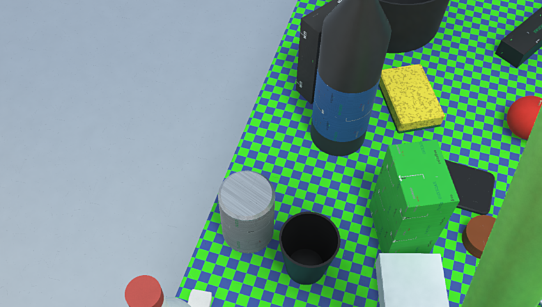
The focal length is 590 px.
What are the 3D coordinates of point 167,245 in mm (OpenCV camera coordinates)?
(-304, 268, 1725)

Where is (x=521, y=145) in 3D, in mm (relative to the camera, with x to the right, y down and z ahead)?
(400, -13, 940)

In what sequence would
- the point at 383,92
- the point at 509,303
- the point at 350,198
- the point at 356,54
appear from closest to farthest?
the point at 509,303 < the point at 356,54 < the point at 350,198 < the point at 383,92

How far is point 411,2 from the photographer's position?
1113 mm

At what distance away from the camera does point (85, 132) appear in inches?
76.54

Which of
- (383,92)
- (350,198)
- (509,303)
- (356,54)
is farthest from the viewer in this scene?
(383,92)

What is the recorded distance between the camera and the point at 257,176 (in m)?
0.774

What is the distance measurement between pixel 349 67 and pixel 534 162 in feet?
1.605

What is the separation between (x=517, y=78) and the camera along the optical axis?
1018mm

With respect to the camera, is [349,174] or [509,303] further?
[349,174]

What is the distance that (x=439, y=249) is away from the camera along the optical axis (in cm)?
84.0

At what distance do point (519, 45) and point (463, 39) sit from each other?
9.9 centimetres

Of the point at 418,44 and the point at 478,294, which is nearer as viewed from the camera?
the point at 478,294

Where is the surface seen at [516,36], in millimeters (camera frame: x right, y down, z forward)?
(425, -202, 1023)

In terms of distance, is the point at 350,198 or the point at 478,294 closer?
the point at 478,294

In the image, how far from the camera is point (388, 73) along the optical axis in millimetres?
982

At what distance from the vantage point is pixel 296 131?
950 millimetres

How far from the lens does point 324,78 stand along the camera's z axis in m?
0.801

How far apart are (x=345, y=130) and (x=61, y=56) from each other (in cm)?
156.0

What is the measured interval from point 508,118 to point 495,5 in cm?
29.7

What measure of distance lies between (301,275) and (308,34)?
34.9cm

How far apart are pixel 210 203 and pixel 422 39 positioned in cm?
95.7

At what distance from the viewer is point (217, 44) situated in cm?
216.8
